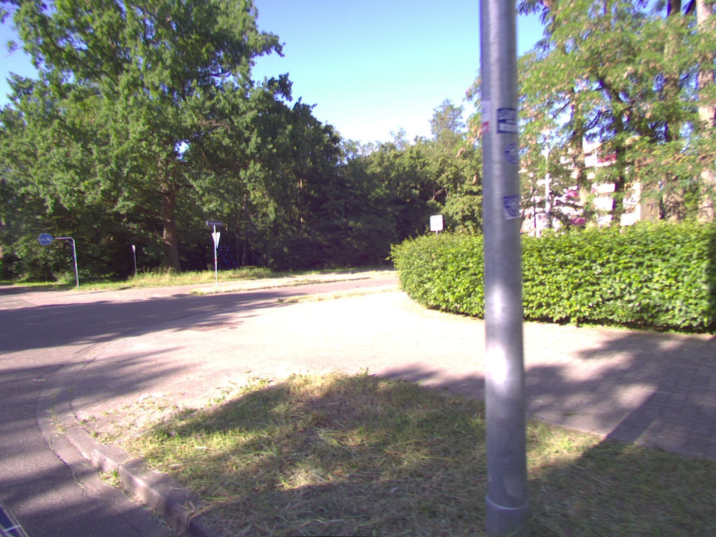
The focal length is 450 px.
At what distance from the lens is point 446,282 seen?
8.70 m

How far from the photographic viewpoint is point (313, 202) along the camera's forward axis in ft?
137

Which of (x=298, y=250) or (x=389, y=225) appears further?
(x=389, y=225)

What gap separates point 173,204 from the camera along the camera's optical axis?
3197cm

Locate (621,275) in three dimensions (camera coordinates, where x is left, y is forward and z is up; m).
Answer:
(-3.71, 6.55, -0.10)

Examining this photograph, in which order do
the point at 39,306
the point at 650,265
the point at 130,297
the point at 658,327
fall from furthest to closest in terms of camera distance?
the point at 130,297 → the point at 39,306 → the point at 658,327 → the point at 650,265

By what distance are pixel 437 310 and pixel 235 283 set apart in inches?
686

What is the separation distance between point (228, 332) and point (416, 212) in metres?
41.0

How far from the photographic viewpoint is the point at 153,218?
3345 cm

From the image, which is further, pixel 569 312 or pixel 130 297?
pixel 130 297

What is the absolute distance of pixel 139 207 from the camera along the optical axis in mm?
31911

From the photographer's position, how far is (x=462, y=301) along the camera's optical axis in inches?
332

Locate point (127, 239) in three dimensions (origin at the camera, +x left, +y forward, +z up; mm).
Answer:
(16980, 31888, 2069)

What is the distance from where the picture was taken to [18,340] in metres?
8.89

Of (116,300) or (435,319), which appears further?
(116,300)

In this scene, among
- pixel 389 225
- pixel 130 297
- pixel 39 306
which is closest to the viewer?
pixel 39 306

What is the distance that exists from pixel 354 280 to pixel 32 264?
29724mm

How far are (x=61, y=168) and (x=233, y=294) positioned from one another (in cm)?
1069

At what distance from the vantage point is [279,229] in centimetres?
5144

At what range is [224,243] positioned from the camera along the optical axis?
168 ft

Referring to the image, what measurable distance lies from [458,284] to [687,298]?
331 centimetres

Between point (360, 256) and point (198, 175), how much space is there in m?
15.0

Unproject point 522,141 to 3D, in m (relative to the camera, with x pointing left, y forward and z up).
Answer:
(-0.67, 1.86, 0.50)
